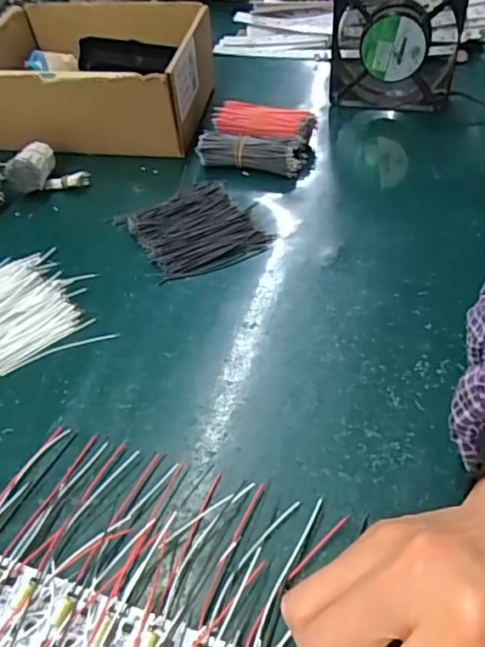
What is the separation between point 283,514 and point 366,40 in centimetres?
45.4

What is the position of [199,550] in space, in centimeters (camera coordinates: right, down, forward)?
(-2.2, 11.7, 28.4)

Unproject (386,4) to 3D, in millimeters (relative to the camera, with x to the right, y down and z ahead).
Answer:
(134, -296, 535)

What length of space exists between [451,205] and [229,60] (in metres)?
0.384

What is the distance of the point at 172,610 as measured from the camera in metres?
0.263

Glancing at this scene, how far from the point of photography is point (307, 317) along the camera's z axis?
1.309ft

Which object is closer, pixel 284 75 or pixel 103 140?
pixel 103 140

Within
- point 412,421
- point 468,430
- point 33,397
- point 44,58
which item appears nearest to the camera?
point 468,430

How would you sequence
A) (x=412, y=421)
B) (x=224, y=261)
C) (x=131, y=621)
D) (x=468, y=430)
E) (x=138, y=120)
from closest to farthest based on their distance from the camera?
(x=131, y=621) < (x=468, y=430) < (x=412, y=421) < (x=224, y=261) < (x=138, y=120)

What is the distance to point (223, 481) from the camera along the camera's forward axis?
0.311 meters

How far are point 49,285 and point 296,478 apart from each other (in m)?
0.246

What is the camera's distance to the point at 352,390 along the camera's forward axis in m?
0.350

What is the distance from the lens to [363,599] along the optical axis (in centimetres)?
19.6

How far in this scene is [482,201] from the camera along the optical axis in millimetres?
478

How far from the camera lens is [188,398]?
355 mm

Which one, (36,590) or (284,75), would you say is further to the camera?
(284,75)

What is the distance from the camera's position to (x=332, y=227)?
1.520 feet

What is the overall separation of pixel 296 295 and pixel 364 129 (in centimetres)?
27.9

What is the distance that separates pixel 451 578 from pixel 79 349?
0.287 m

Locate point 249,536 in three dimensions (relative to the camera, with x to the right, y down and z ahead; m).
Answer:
(0.004, 0.111, 0.289)

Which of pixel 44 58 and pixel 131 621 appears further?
pixel 44 58

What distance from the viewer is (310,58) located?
2.306 ft

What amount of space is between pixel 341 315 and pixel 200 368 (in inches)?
4.22
